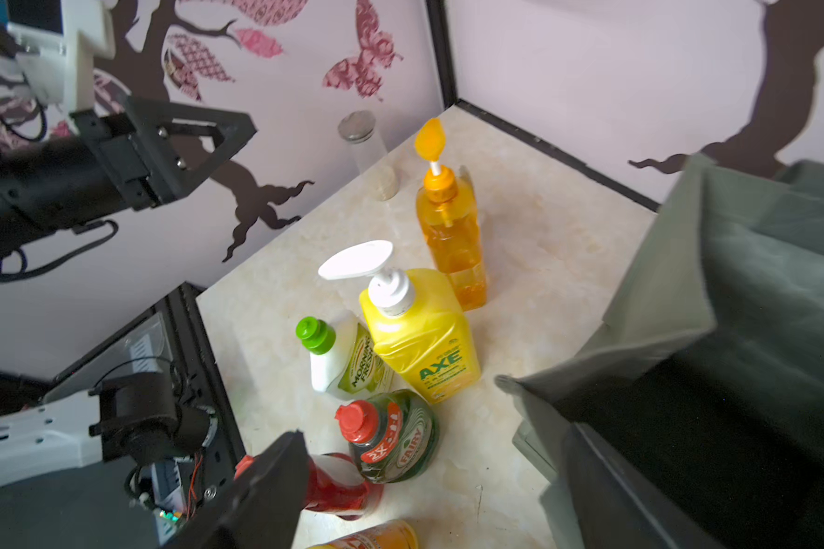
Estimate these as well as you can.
**For the gripper to line itself up with the dark bottle at x=392, y=441, does it need to move left or right?**
left

**To reach the yellow pump bottle at x=425, y=338 in this image, which way should the dark bottle at x=392, y=441 go vertically?**
up

**Determine whether a 0.05 metres forward translation of the gripper moves the fingertips beyond the point level with the dark bottle at x=392, y=441. Yes or no?**
no

**in the photo, does the dark bottle at x=392, y=441 have to go down or up to get to the white bottle at x=343, y=358?**
up

**From the camera's view, is the yellow pump bottle at x=425, y=338 positioned to the right of the gripper? Yes or no?**
no

